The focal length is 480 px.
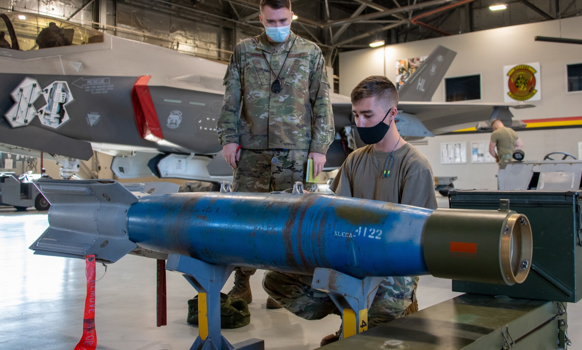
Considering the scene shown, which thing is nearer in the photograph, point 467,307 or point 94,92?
point 467,307

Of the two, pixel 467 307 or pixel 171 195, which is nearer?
pixel 467 307

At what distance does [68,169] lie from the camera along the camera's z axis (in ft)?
23.9

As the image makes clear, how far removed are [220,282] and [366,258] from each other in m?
0.74

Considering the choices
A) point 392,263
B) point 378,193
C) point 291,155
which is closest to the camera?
point 392,263

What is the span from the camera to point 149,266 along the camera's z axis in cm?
485

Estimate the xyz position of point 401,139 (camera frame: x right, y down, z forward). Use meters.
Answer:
(0.55, -0.18, 2.38)

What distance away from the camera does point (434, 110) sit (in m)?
9.17

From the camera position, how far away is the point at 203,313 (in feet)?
6.64

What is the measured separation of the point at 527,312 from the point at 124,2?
15.3 m

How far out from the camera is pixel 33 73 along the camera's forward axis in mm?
6187

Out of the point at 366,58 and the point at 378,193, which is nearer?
the point at 378,193

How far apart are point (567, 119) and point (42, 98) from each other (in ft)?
51.9

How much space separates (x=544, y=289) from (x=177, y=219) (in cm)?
158

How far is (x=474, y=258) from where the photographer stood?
142 centimetres

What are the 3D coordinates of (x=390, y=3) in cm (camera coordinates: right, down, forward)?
(410, -708, 2007)

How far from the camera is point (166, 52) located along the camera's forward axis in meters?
7.74

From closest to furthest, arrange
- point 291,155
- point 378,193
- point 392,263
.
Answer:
point 392,263
point 378,193
point 291,155

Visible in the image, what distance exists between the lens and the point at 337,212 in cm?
169

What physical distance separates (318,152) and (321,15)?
709 inches

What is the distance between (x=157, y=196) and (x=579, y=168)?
455 cm

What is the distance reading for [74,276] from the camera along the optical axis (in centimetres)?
421

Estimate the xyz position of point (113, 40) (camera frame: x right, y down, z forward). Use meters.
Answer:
(-2.57, -1.94, 7.04)
